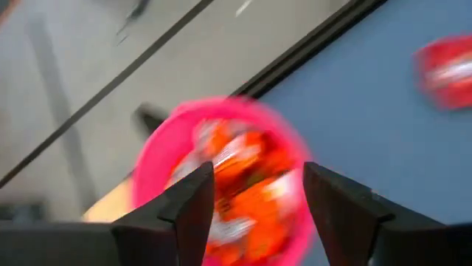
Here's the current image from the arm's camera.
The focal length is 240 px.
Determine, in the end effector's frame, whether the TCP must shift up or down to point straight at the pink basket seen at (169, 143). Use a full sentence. In the gripper's own frame, pointing straight at the pink basket seen at (169, 143) requires the gripper to move down.
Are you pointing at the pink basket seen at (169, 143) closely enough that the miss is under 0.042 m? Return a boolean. false
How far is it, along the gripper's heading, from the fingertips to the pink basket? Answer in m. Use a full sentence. Moving straight along its axis, the tool tip reaches the level of the pink basket after 0.096 m.
